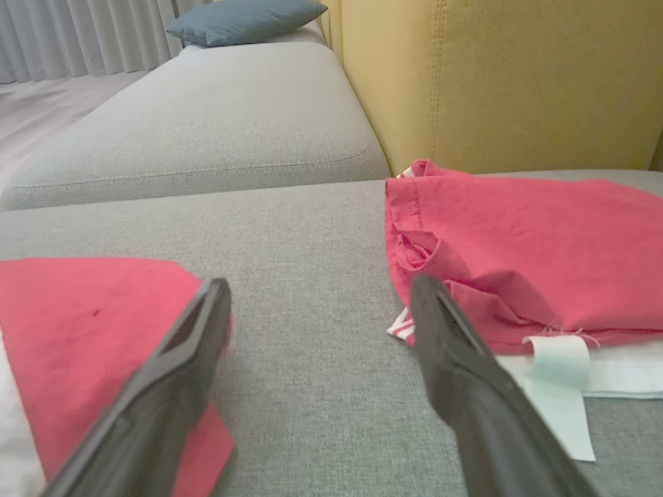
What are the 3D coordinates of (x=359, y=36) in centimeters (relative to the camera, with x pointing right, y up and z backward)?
(6.0, 45.8, -97.9)

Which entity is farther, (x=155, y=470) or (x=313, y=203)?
(x=313, y=203)

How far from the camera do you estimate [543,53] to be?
0.480 meters

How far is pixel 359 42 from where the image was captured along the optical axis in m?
0.979

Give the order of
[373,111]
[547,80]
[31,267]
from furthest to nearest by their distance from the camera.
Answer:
[373,111] > [547,80] > [31,267]

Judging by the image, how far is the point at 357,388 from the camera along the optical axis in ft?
0.666

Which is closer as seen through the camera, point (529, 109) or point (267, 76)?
point (529, 109)

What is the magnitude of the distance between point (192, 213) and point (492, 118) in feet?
1.147

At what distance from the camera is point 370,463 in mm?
174

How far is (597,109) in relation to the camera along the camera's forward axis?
20.25 inches

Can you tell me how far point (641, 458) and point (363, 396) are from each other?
0.361 ft

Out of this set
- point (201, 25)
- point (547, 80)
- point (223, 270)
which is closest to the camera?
point (223, 270)

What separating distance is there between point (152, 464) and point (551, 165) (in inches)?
22.57

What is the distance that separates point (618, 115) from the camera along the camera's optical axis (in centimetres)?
52.1

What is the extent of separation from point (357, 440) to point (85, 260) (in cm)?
15.5

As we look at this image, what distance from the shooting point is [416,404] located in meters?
0.195

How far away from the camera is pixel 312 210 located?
0.364 m

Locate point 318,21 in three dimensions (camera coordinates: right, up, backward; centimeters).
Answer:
(-5.8, 100.8, -199.9)

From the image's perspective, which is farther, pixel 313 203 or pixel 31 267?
pixel 313 203

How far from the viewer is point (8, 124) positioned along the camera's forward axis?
2291mm

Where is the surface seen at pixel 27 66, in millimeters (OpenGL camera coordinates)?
(-2394, 1440, -3418)

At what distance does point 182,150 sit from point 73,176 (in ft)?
0.493

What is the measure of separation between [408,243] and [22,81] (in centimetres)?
427.9
